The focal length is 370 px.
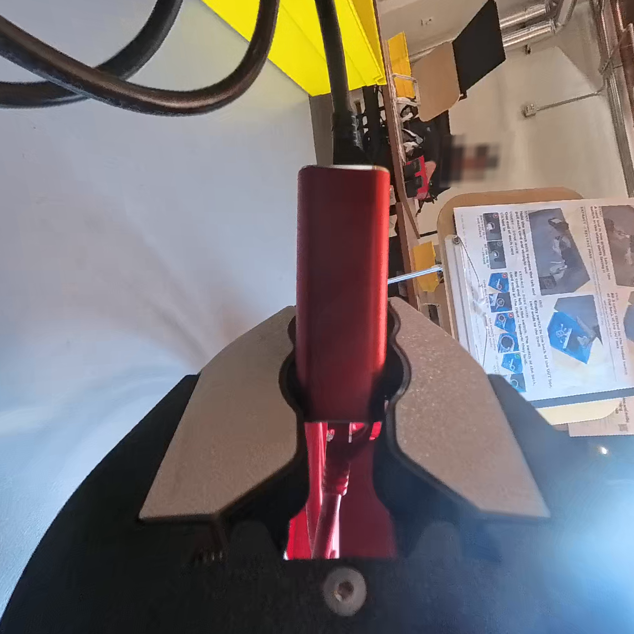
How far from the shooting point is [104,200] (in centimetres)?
17.9

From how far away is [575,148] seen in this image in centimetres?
411.4

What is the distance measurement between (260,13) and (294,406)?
0.110m

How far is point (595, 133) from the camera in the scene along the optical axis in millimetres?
4059

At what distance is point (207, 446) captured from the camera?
7.5cm

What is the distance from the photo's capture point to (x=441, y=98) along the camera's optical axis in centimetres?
193.4

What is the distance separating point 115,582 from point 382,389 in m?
0.064

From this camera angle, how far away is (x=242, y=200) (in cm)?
29.9

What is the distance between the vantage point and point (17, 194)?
0.144 metres

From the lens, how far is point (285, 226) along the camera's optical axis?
1.207ft

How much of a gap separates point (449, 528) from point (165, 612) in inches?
1.67

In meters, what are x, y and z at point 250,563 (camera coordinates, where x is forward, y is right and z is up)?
(0.052, -0.009, -0.036)

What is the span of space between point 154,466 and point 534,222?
1.935ft

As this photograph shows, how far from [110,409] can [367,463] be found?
209 mm

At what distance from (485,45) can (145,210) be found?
2.141 m

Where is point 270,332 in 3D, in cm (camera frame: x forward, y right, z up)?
(11.1, -1.3, -0.5)

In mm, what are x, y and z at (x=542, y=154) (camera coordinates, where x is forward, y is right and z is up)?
(4232, 2678, 1897)

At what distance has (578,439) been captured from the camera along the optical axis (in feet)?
7.372
